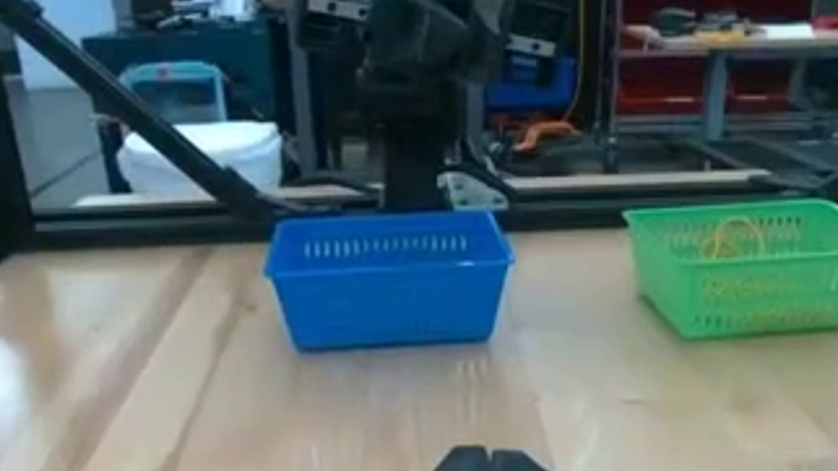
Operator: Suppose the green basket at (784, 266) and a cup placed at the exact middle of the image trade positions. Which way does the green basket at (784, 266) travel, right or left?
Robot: Left
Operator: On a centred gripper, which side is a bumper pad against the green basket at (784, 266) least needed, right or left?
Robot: Left
